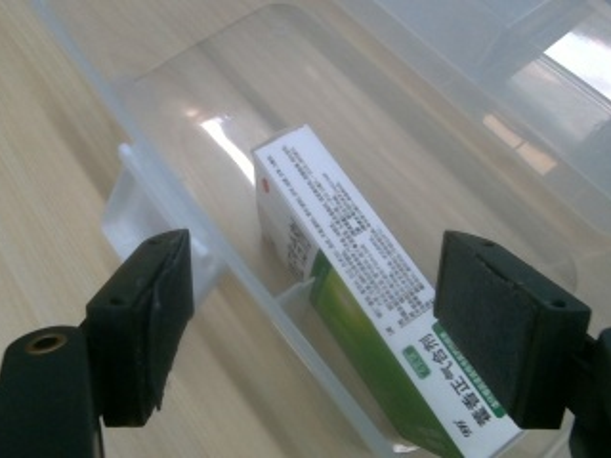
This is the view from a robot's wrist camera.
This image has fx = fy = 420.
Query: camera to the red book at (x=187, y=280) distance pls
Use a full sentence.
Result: I can't answer that: there isn't a red book in the photo.
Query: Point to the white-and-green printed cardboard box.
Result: (x=350, y=287)
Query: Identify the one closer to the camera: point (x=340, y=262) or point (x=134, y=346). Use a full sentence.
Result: Between point (x=340, y=262) and point (x=134, y=346), the one more in the foreground is point (x=134, y=346).
